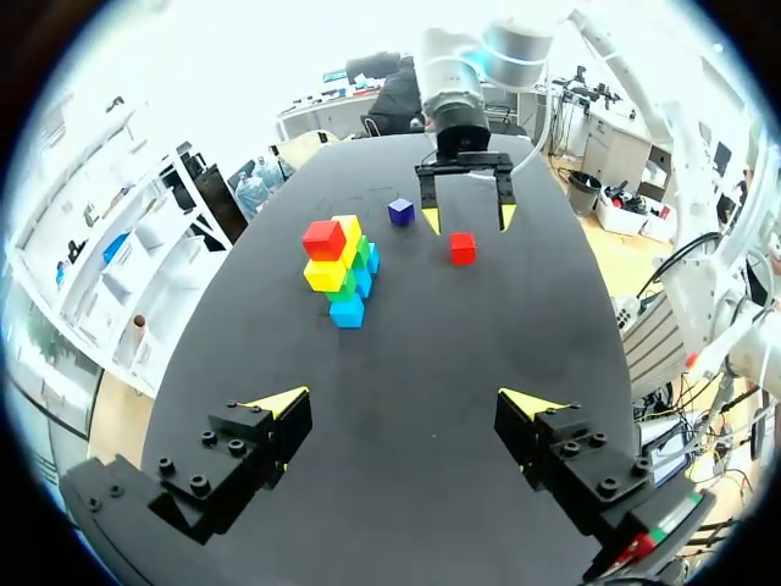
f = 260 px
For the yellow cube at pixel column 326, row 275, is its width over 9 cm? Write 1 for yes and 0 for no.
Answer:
0
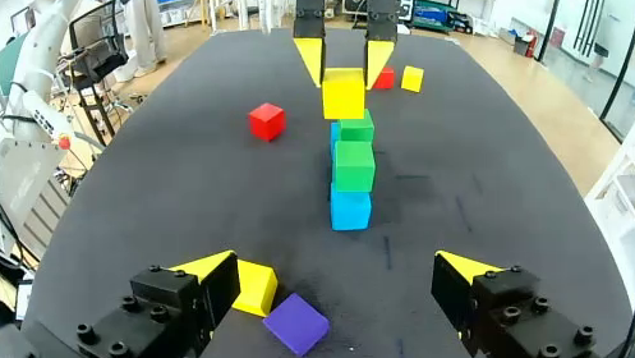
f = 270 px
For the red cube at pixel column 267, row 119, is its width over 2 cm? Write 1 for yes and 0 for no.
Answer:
1
